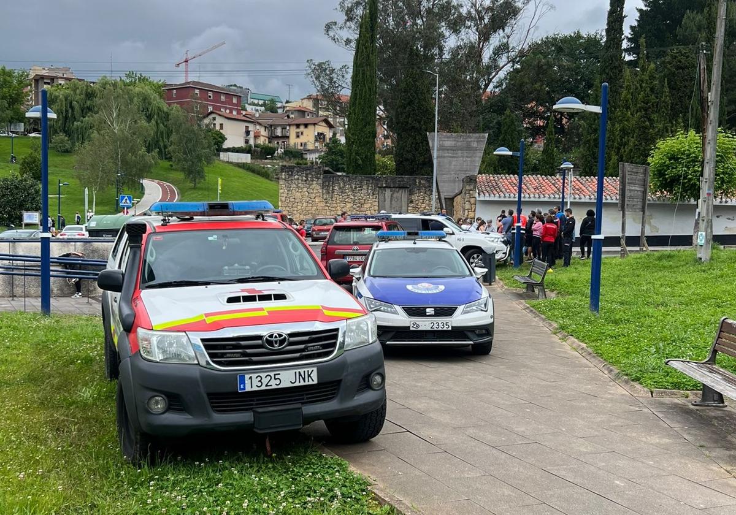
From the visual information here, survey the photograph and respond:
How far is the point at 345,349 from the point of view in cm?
559

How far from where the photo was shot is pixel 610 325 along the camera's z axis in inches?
483

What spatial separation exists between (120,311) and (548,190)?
31.2 meters

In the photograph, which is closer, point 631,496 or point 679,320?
point 631,496

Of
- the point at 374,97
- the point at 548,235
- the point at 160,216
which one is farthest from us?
the point at 374,97

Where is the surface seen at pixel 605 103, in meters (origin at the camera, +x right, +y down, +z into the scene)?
(4.13, -2.69, 13.18)

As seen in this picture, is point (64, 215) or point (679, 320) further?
point (64, 215)

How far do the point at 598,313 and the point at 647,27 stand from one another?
189 ft

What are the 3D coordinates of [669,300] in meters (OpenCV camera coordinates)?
(5.71, 0.81, 14.34)

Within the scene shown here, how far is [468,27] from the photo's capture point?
57094 millimetres

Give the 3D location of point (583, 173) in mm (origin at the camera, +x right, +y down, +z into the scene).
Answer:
(13861, -5383, 48656)

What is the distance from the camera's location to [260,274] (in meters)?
6.50

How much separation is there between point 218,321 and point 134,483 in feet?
3.94

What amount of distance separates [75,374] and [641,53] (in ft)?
156

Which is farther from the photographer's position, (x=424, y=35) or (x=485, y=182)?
(x=424, y=35)

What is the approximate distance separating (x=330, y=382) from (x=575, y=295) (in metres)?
12.3

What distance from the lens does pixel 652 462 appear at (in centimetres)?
600

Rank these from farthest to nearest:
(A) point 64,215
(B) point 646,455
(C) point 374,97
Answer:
1. (A) point 64,215
2. (C) point 374,97
3. (B) point 646,455

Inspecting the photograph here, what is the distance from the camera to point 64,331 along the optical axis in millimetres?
11453

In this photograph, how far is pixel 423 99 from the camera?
167ft

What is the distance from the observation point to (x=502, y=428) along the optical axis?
6.78 metres

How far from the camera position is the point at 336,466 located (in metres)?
5.40

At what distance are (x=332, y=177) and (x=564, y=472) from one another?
139 ft
